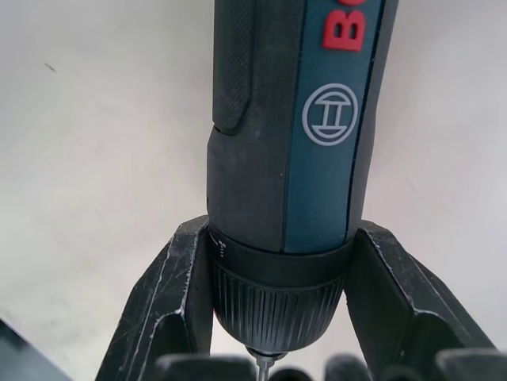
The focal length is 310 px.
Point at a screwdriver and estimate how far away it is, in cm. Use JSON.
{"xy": [298, 63], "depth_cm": 5.8}
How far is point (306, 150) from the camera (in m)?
0.063
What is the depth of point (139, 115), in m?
0.098
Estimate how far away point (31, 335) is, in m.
0.135
